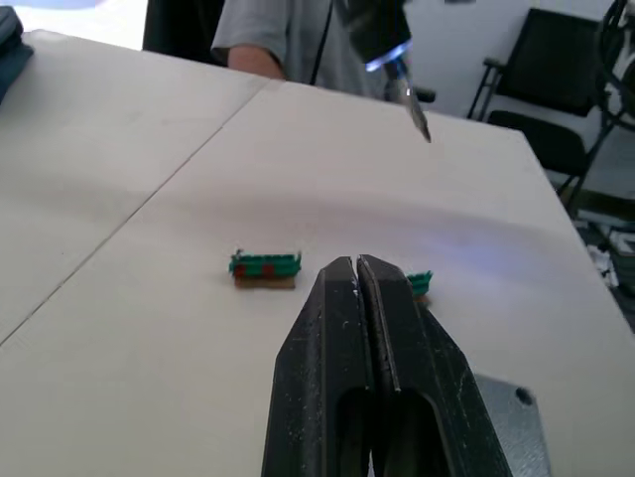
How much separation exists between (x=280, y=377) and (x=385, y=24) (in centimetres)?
21.0

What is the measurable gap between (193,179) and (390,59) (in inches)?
7.78

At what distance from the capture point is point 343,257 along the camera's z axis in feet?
0.289

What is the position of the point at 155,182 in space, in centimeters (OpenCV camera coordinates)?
(-14.1, -4.9, 33.4)

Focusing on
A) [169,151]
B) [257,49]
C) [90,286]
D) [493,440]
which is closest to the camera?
[493,440]

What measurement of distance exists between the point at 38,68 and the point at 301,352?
61.3 centimetres

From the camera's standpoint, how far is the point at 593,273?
1.011ft

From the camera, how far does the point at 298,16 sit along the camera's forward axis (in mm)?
725

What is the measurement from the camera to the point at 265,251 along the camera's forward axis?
27.9cm

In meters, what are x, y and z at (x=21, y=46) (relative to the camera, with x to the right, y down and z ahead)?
(-0.397, -0.256, 0.512)

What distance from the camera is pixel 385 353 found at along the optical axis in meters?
0.062

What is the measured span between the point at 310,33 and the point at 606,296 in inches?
26.29

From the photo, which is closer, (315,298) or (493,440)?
(493,440)

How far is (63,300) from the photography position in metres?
0.227

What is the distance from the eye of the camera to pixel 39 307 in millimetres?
222

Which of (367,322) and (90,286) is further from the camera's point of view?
(90,286)

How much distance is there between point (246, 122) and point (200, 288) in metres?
0.259

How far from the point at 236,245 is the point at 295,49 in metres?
0.602

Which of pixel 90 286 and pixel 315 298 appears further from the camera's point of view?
pixel 90 286

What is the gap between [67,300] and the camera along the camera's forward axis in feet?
0.744

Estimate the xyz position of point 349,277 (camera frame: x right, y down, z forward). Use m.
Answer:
(0.006, 0.008, 0.079)

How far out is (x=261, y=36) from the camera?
71.1cm

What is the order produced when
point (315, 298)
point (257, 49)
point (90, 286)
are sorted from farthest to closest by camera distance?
point (257, 49), point (90, 286), point (315, 298)
